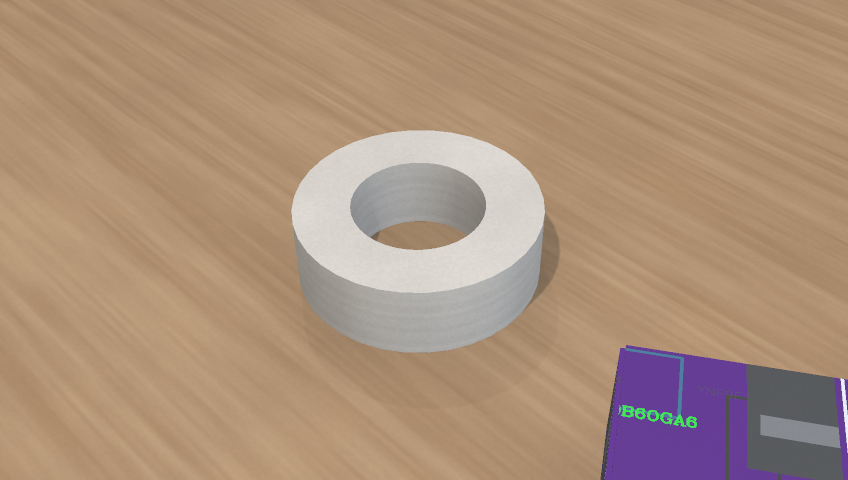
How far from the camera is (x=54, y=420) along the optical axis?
0.716ft

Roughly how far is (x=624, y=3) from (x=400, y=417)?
19.1cm

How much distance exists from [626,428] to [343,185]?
96 mm

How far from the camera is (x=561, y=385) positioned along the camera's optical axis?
0.22m

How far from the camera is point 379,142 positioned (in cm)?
25.9

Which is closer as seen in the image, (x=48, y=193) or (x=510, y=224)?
(x=510, y=224)

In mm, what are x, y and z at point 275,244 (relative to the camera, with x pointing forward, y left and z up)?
(259, 38, -1)

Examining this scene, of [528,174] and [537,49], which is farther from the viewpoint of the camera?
[537,49]

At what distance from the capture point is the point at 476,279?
0.727ft

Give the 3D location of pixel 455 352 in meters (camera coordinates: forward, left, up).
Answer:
(0.231, -0.007, -0.025)

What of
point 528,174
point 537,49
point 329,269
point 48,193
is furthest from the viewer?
point 537,49

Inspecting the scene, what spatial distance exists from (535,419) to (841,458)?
0.06m

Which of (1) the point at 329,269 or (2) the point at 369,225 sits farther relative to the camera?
(2) the point at 369,225

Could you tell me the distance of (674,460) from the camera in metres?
0.18

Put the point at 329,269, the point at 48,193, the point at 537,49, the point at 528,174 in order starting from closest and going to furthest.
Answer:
the point at 329,269
the point at 528,174
the point at 48,193
the point at 537,49

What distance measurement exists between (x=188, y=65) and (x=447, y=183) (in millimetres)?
113

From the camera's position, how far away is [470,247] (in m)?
0.23

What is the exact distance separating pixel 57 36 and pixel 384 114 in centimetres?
11.8

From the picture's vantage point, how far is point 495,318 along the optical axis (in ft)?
0.76

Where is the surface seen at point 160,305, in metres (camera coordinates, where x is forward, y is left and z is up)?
(0.244, 0.063, -0.016)

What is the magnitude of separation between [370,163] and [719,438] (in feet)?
0.36

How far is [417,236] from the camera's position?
261mm

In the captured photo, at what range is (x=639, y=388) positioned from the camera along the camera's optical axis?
0.622 ft
